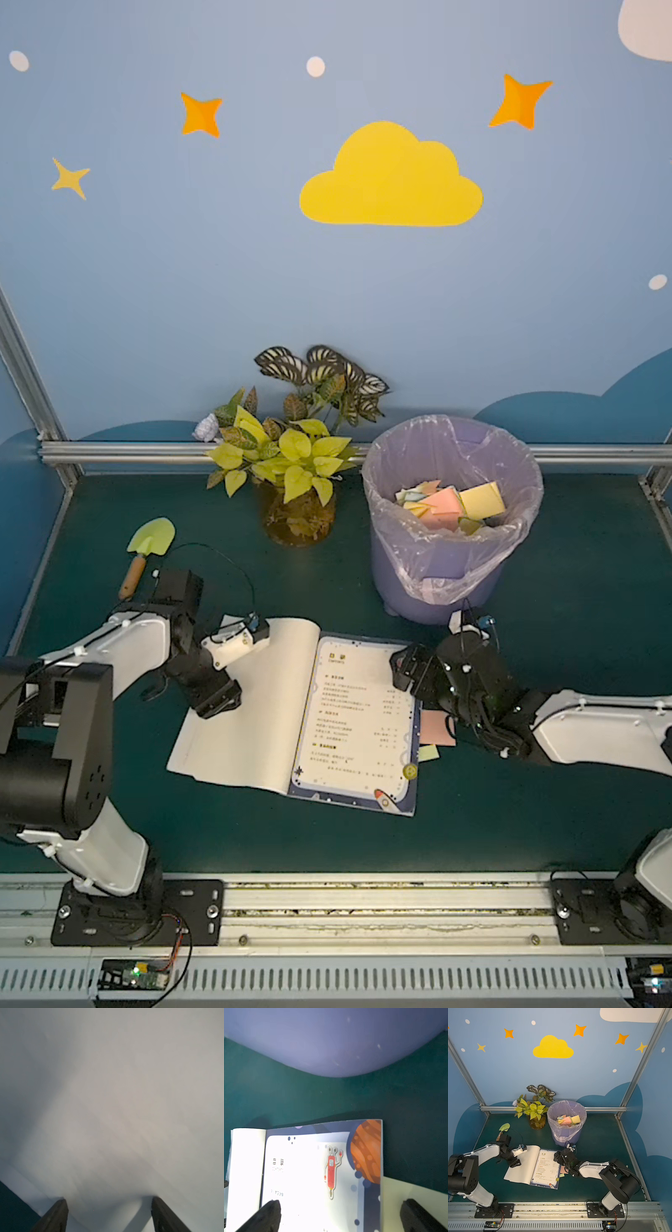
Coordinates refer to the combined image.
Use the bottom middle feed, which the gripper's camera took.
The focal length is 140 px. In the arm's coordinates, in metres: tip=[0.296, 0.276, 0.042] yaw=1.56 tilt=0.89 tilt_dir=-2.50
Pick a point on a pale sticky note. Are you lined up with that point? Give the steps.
Pale sticky note: pixel (447, 1211)
Where the gripper would land if lowered straight down: (361, 1201)
Error right in the image ≈ 0.058 m
Error up in the image ≈ 0.003 m
Image right, in the arm's axes = (cos(yaw), sin(yaw)) = (cos(1.56), sin(1.56)) = (0.011, 1.000)
Image up, in the arm's axes = (-sin(yaw), cos(yaw)) = (-1.000, 0.011)
Move = error right × image right + error up × image up = 0.058 × (0.011, 1.000) + 0.003 × (-1.000, 0.011) = (-0.002, 0.058) m
New position = tip + move = (0.296, 0.276) + (-0.002, 0.058) = (0.294, 0.334) m
Distance to move = √((-0.002)² + 0.058²) = 0.058 m
Lined up (within 0.02 m)? 0.058 ≥ 0.02, so no
